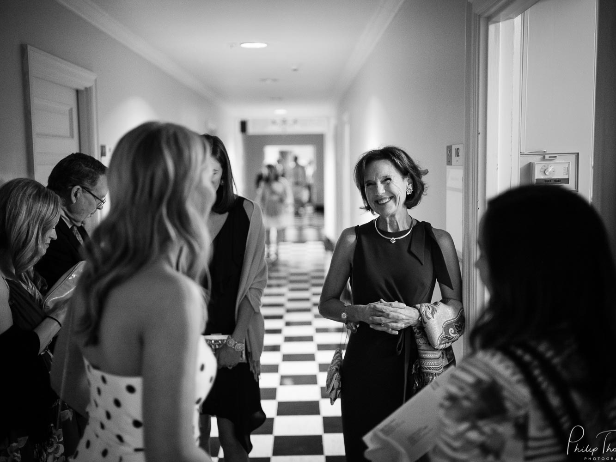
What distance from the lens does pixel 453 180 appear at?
264cm

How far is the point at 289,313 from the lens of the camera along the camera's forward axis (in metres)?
6.14

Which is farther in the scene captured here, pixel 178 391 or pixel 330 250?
pixel 330 250

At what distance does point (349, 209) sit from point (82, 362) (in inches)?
279

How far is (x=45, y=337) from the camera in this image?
6.53 feet

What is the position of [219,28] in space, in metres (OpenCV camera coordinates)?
(-0.78, -1.78, 4.73)

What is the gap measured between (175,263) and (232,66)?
611 centimetres

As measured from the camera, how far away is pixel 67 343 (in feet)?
4.28

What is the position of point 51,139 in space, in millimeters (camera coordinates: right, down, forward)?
(-1725, -615, 3614)

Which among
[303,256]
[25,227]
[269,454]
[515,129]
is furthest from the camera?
[303,256]

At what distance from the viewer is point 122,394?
3.68ft

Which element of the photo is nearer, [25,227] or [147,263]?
[147,263]

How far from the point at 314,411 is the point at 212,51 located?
3.99 m

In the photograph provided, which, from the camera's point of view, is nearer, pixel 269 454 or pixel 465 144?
pixel 465 144

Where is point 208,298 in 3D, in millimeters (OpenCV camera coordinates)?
(-282, 191, 1519)

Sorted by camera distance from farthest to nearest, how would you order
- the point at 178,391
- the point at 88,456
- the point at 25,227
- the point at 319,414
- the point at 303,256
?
the point at 303,256
the point at 319,414
the point at 25,227
the point at 88,456
the point at 178,391

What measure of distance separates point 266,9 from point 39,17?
1617mm

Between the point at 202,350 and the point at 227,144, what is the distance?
11319 millimetres

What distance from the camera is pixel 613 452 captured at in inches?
37.3

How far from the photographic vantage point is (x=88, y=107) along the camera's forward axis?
4.11m

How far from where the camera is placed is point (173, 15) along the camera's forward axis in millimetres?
4266

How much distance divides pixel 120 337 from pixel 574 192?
2.93ft

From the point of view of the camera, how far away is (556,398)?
868 millimetres
